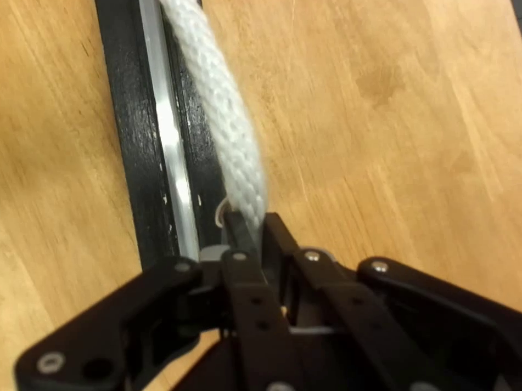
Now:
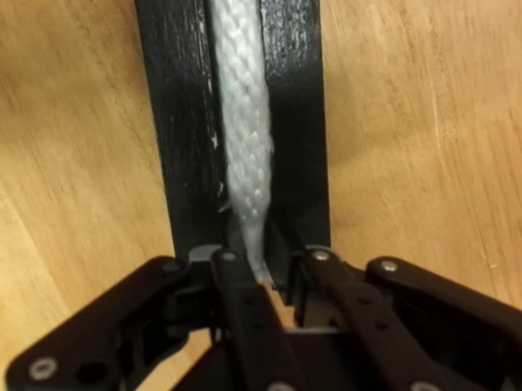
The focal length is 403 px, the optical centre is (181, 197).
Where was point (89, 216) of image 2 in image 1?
[76, 260]
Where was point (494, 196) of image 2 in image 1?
[345, 230]
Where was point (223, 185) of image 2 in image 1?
[171, 226]
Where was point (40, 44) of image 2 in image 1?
[44, 141]
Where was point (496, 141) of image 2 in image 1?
[340, 195]
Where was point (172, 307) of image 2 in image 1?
on the gripper
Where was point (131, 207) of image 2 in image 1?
[107, 251]
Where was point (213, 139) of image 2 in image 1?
[164, 198]
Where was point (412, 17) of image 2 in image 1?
[280, 124]
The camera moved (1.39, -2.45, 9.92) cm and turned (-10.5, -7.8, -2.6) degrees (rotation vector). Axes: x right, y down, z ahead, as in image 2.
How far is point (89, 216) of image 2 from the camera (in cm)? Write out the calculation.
Same point in image 1: (76, 260)
Lens distortion: small
With the camera's turn undone = (76, 260) rotated by (10.5, 7.8, 2.6) degrees = (133, 181)
Disparity in x = 133 − 89 = 44 px
Pixels from centre = 133 − 181 = -48 px
Depth = (focal length × move right − pixels from centre × move ahead) ÷ disparity = (403 × 1.39 − (-48) × 9.92) ÷ 44 = (560.17 − (-476.16)) ÷ 44 = 1036.33 ÷ 44 = 23.6 cm
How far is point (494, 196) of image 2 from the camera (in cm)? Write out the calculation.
Same point in image 1: (345, 230)
Lens distortion: small
With the camera's turn undone = (345, 230) rotated by (10.5, 7.8, 2.6) degrees = (413, 165)
Disparity in x = 413 − 494 = -81 px
Pixels from centre = 413 − 181 = 232 px
Depth = (focal length × move right − pixels from centre × move ahead) ÷ disparity = (403 × 1.39 − 232 × 9.92) ÷ (-81) = (560.17 − 2301.44) ÷ (-81) = -1741.27 ÷ (-81) = 21.5 cm
